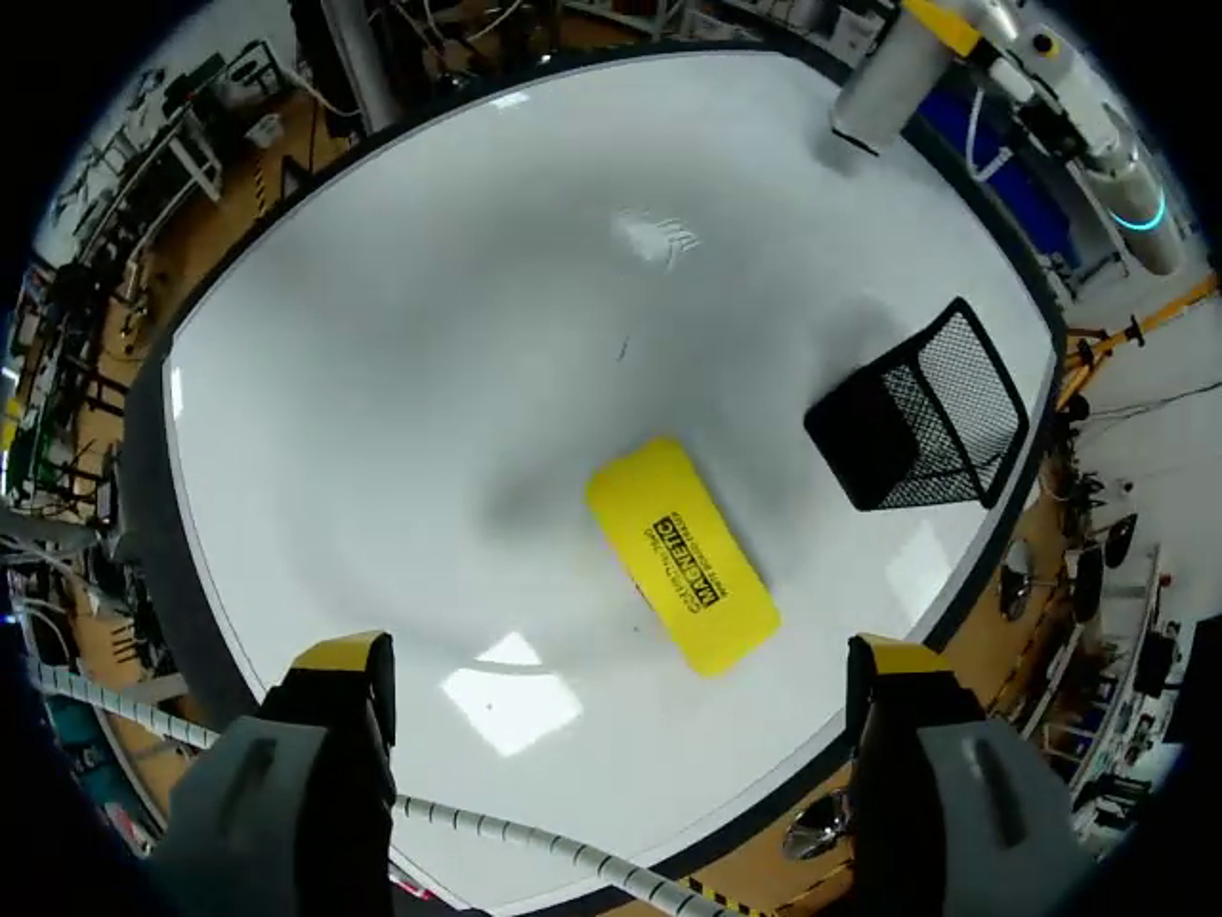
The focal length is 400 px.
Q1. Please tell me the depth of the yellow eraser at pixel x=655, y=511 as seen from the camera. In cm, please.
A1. 17.6 cm

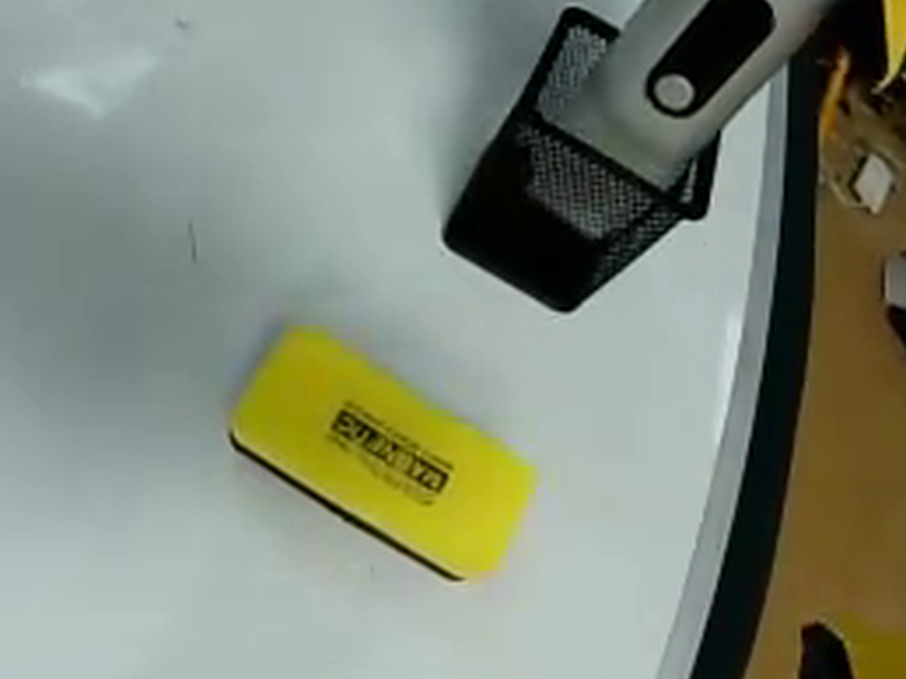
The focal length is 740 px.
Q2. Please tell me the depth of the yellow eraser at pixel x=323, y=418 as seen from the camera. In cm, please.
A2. 25.8 cm

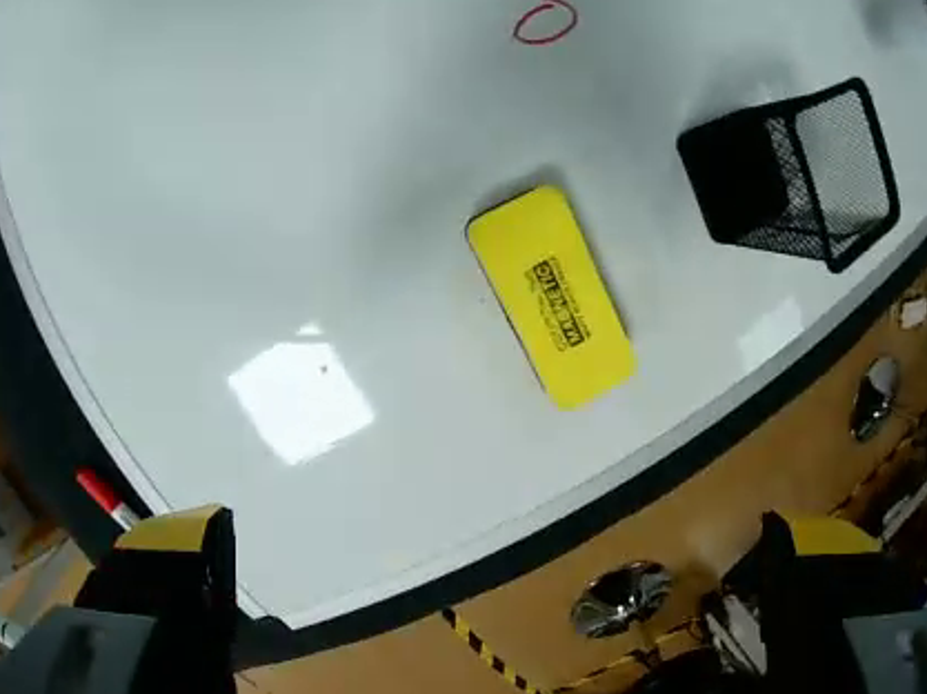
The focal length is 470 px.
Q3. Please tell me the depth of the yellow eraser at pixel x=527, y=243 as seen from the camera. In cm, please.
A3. 21.8 cm

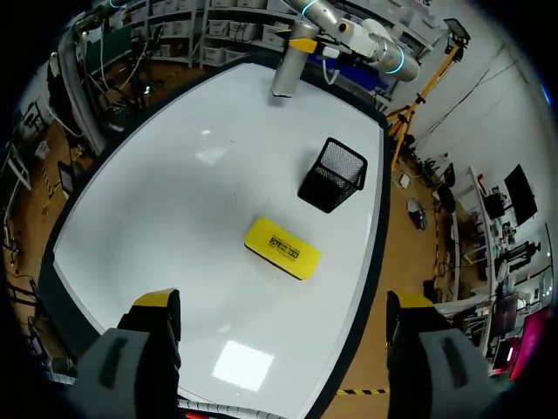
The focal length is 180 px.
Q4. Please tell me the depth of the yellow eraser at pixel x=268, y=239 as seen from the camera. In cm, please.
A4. 25.7 cm

